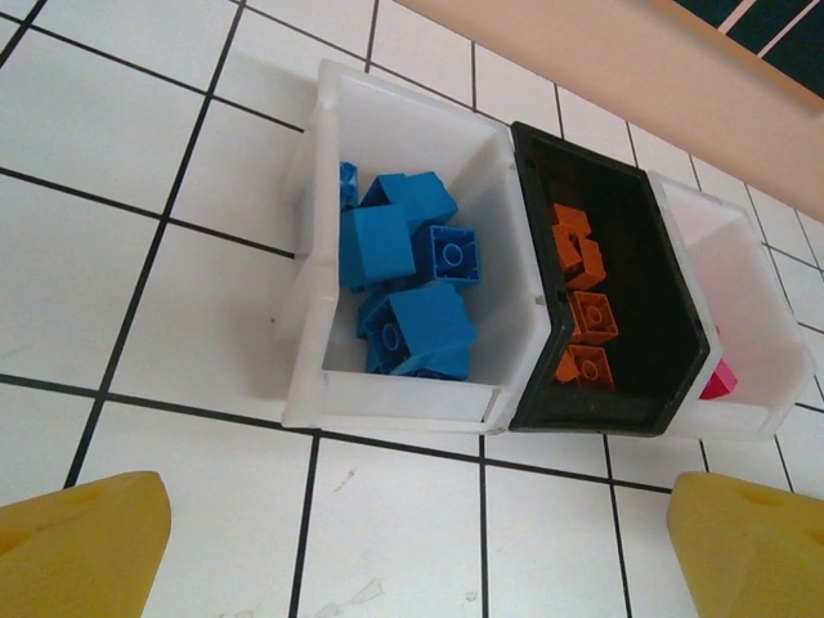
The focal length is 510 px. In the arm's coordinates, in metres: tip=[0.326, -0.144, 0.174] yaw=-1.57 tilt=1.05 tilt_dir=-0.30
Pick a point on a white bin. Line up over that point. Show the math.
White bin: pixel (760, 296)
Where the gripper would land: (239, 555)
Offset right in the picture ~ 0.343 m
Offset up in the picture ~ 0.185 m
Picture right, in the arm's axes = (cos(yaw), sin(yaw)) = (cos(-1.57), sin(-1.57)) = (0.001, -1.000)
Picture up, in the arm's axes = (-sin(yaw), cos(yaw)) = (1.000, 0.001)
Move = offset right * picture right + offset up * picture up = 0.343 * (0.001, -1.000) + 0.185 * (1.000, 0.001) = (0.185, -0.343) m
Goal = tip + move = (0.326, -0.144) + (0.185, -0.343) = (0.511, -0.487) m
Length of the move = sqrt(0.185**2 + (-0.343)**2) = 0.390 m
Lined up to begin with (within 0.02 m)? 0.390 >= 0.02, so no
